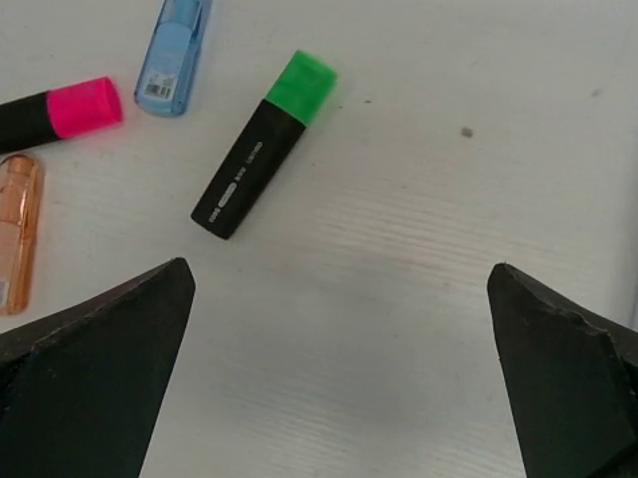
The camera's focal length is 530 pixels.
Quick sanity check: the point at 571,178 more than 10 cm out from the camera? (yes/no)
=> Yes
distance from camera to the point at 248,177 (centimeters)? Tell me briefly.
=> The point at 248,177 lies at roughly 27.1 cm from the camera.
please estimate depth for the point at 87,256
I need it in centimeters. Tell me briefly.
=> From the viewpoint of this photo, the point at 87,256 is 29.2 cm away.
how far is the point at 354,218 from the point at 429,378 in real life
I need it in centimeters. Tell me briefly.
=> The Euclidean distance from the point at 429,378 to the point at 354,218 measures 9.1 cm.
please estimate depth for the point at 429,378
I need it in centimeters. Tell me briefly.
=> Along the camera's viewing axis, the point at 429,378 is 26.9 cm out.
Please tell me the depth of the point at 181,103 as seen from the camera. I need it in centimeters. Tell me briefly.
=> Seen from the camera, the point at 181,103 lies at a depth of 28.4 cm.
How far from the point at 571,178 is the point at 248,177 (centimeters)? Tell me briefly.
=> Measured point to point, the point at 248,177 and the point at 571,178 are 16.9 cm apart.
